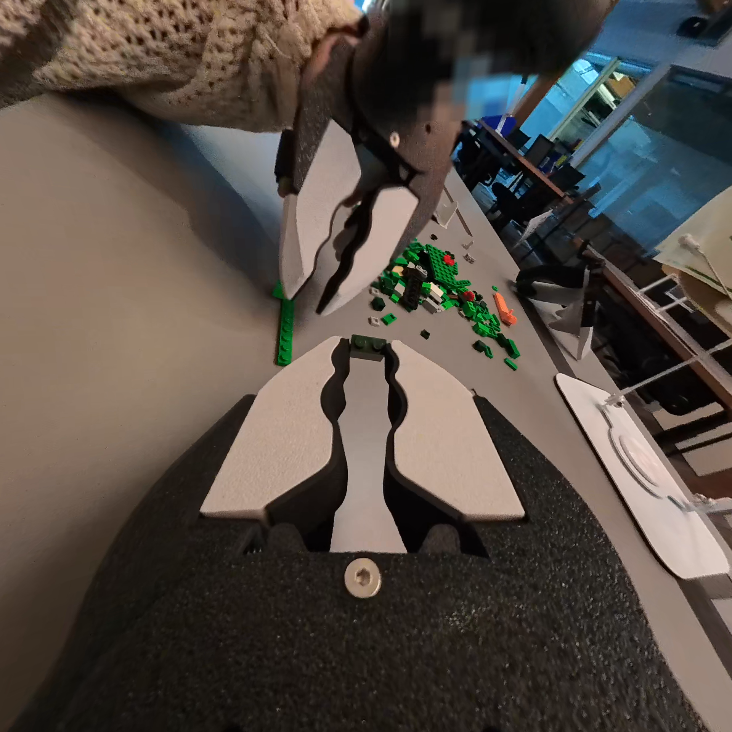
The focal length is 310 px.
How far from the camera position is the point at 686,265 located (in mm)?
306

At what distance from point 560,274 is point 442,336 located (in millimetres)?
316

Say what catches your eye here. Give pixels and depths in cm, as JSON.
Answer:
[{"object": "small dark green brick", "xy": [367, 347], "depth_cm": 13.7}, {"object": "plate", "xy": [285, 328], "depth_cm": 20.0}, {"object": "white flat stand", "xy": [633, 475], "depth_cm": 34.2}]

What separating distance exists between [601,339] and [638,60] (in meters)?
4.136

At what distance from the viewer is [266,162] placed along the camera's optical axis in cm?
33.4

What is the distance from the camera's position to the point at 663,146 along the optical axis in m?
3.794

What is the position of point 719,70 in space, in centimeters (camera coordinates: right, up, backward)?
(392.1, 327.7, -340.9)

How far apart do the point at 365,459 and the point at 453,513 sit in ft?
0.395

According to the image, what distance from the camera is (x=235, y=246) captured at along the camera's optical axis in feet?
0.749

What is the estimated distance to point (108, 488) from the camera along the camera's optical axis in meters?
0.114

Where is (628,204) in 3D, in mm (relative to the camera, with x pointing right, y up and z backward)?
(3421, 2099, -4002)

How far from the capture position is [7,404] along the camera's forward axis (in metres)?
0.113

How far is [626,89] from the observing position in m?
4.487

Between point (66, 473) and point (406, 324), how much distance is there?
9.60 inches

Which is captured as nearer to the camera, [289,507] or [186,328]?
[289,507]

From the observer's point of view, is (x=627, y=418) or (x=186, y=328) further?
(x=627, y=418)

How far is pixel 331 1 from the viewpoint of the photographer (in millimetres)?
184
